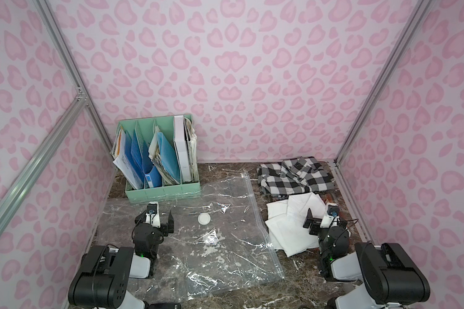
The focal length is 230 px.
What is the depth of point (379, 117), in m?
0.969
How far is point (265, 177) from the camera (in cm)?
111.8
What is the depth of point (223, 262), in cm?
89.3
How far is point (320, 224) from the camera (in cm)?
81.8
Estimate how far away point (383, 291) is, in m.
0.450
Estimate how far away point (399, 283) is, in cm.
45.1
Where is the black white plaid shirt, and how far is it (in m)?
(312, 172), 1.143 m
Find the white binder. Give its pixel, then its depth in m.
(180, 136), 0.965 m
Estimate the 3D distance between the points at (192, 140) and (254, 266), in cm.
55.7
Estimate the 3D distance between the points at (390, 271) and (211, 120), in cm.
86.6
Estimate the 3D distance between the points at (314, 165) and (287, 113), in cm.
31.8
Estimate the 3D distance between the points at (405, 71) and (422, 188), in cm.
42.4
